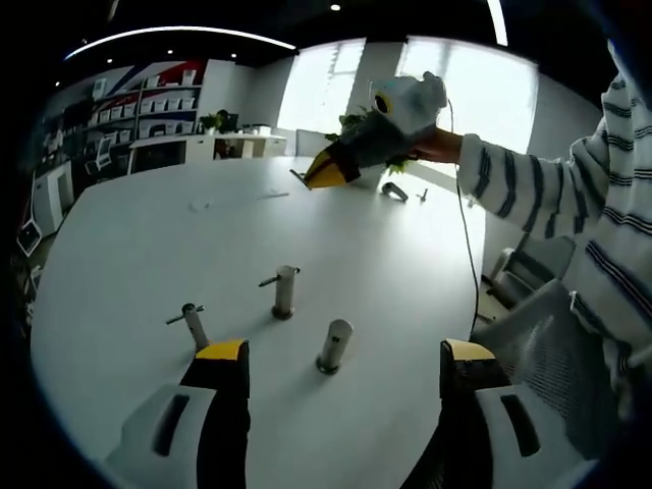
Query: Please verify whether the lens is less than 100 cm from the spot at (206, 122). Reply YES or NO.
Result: NO
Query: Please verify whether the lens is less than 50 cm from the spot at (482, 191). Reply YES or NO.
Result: YES
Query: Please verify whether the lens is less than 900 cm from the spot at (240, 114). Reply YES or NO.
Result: YES
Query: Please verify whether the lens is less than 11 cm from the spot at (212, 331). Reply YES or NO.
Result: NO
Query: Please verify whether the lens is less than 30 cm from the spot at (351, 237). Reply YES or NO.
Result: NO
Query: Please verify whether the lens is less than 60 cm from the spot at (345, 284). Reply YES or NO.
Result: YES
